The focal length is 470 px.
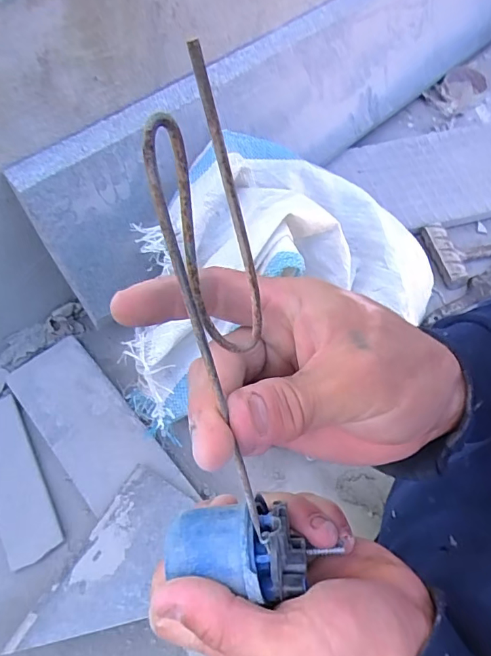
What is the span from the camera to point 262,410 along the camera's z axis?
0.170 meters

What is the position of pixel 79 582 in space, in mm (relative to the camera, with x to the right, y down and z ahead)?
(-155, 239, 439)

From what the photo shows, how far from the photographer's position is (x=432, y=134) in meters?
0.761

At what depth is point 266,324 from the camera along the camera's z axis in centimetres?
19.4

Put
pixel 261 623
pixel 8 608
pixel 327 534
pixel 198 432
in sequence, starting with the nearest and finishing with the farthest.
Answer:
pixel 198 432 → pixel 261 623 → pixel 327 534 → pixel 8 608

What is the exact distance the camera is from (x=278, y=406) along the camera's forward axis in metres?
0.172

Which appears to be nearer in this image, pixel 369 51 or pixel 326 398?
pixel 326 398

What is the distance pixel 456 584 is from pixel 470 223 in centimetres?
58.1

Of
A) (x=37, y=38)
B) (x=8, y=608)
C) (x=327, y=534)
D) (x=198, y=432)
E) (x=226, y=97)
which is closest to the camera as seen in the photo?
(x=198, y=432)

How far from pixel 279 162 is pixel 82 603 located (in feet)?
1.645

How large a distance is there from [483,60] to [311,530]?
973mm

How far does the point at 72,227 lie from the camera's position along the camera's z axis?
471 millimetres

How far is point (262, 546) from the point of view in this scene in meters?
0.200

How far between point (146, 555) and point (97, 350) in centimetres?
25.6

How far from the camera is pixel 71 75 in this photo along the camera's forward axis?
41.3 centimetres

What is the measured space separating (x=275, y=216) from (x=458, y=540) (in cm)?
34.3

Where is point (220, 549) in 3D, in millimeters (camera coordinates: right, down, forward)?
(-11, 94, 199)

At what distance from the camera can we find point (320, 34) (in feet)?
1.939

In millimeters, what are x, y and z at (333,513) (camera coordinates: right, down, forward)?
(44, 93, 235)

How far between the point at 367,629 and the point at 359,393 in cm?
9.1

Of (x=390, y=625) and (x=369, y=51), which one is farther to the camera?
(x=369, y=51)

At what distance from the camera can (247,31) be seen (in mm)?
544

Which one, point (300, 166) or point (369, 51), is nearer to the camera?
point (300, 166)
